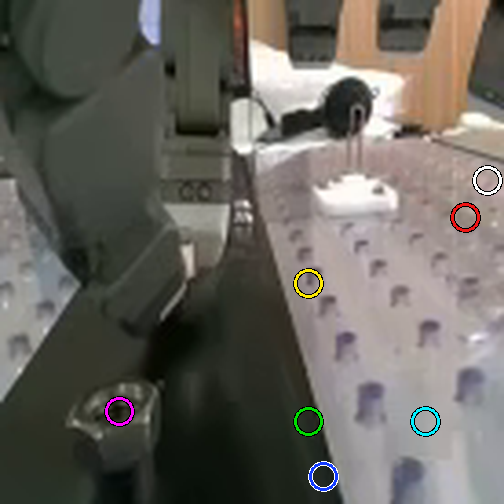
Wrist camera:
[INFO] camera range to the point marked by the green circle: 97 millimeters
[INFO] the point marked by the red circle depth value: 234 millimeters
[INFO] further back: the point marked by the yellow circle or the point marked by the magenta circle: the point marked by the yellow circle
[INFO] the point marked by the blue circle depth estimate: 83 millimeters
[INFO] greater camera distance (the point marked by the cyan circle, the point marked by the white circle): the point marked by the white circle
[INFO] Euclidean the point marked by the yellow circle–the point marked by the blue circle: 101 millimeters
